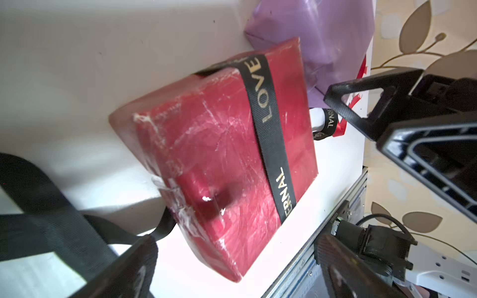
Would you need to slide right to line up with the dark red box at (184, 128)? Answer yes or no. Answer: No
Project the fingertip-to-dark red box at (184, 128) vector onto the approach axis: how long is it? Tell me briefly. Answer: About 13mm along the axis.
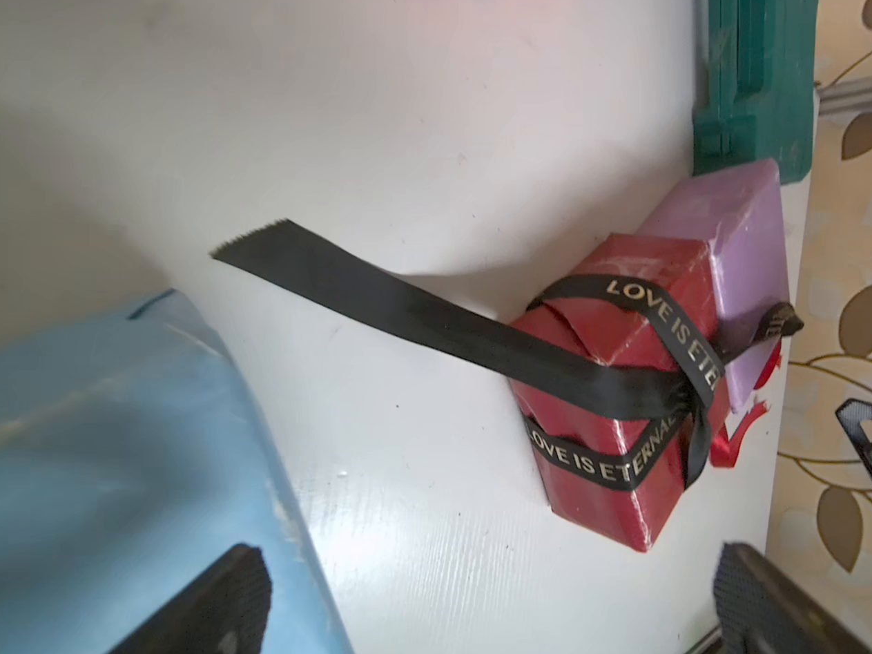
Would you need to slide right to line up with the lilac box at (722, 207)? Answer yes or no. Answer: Yes
Project the fingertip-to-dark red box at (607, 333) vector onto the approach axis: how long is it? Tell me briefly. Answer: About 142mm along the axis.
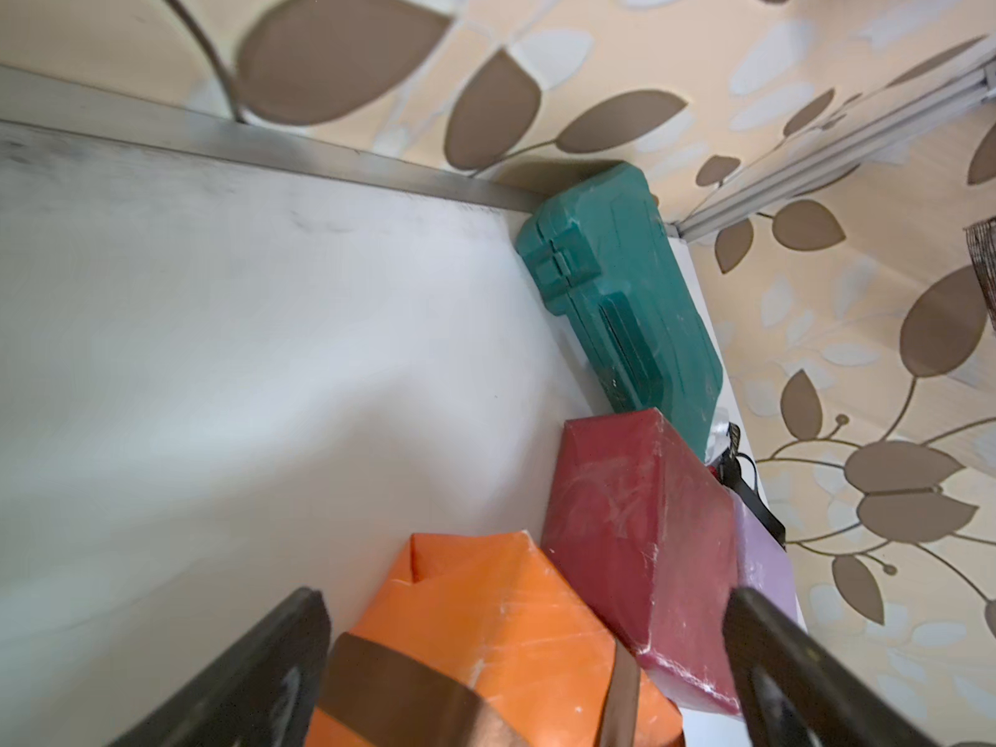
Would you need to slide right to line up with the orange box at (476, 655)? Answer yes or no. Answer: No
Project the fingertip-to-orange box at (476, 655) vector onto the approach axis: how long is it? Tell me briefly. Answer: About 14mm along the axis.
